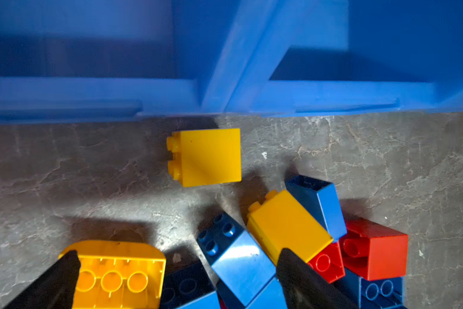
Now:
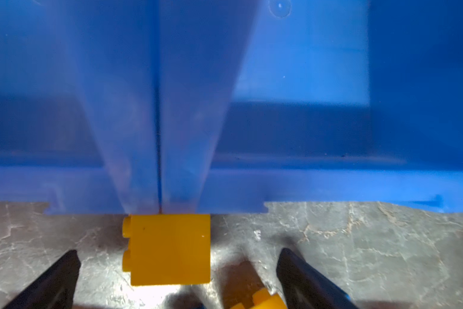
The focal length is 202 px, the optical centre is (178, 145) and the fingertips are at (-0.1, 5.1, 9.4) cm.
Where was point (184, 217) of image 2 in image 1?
[222, 131]
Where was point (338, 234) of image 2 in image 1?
[321, 152]
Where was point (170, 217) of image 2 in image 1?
[212, 131]
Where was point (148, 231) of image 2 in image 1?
[195, 142]
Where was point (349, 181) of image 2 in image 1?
[343, 90]
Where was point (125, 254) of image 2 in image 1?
[175, 163]
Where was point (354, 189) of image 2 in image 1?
[344, 97]
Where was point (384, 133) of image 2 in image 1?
[357, 69]
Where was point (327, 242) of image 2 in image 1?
[314, 158]
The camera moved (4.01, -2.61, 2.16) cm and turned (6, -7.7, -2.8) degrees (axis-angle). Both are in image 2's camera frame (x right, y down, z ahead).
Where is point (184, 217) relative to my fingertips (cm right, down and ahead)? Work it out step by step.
In image 1: (222, 131)
Lens distortion: small
Without the rotation = (222, 131) rotated by (-6, 7.7, 2.8) degrees = (252, 155)
Disparity in x = 252 - 184 = 68 px
Pixels from centre = 252 - 178 = 74 px
Depth = (focal length * move right - pixels from centre * move ahead) / disparity = (202 * 4.01 - 74 * 2.16) / 68 = (810.02 - 159.84) / 68 = 650.18 / 68 = 9.6 cm
Right of the camera ~ 0.3 cm
Down from the camera ~ 3.2 cm
From the fingertips = (right, down, depth) - fingertips = (0.3, 3.2, 9.6) - (-0.1, 5.1, 9.4) = (0.4, -1.9, 0.2) cm
Between the fingers? maybe
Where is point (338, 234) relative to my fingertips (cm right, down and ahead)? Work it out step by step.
In image 1: (321, 152)
Lens distortion: small, but non-square pixels can throw off triangulation
Depth by eye ~ 13.5 cm
Right of the camera ~ 10.8 cm
Down from the camera ~ 5.6 cm
From the fingertips = (right, down, depth) - fingertips = (10.8, 5.6, 13.5) - (-0.1, 5.1, 9.4) = (10.9, 0.5, 4.1) cm
Between the fingers? no
